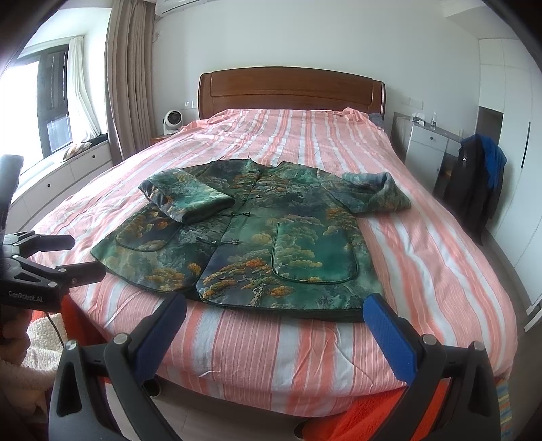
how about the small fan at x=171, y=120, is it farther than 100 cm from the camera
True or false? true
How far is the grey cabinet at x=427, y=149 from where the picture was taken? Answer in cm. 140.7 cm
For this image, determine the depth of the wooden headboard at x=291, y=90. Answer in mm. 1617 mm
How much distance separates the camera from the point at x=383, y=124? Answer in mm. 1634 mm
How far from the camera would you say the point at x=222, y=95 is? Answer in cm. 171.6 cm
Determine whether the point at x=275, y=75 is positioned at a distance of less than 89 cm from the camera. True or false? false
